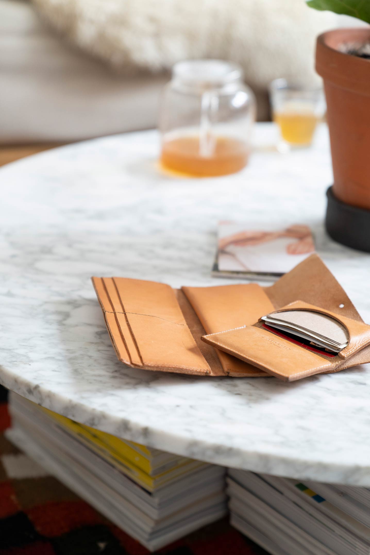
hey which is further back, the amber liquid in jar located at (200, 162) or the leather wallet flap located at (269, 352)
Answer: amber liquid in jar
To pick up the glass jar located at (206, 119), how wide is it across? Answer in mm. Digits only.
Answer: 120
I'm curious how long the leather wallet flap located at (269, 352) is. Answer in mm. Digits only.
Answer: 104
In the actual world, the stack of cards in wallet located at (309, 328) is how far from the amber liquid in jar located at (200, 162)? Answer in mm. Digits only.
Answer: 425
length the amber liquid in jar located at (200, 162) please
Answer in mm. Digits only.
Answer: 107
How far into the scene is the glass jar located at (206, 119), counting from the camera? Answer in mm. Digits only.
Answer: 1138
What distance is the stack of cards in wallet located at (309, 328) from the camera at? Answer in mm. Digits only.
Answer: 720
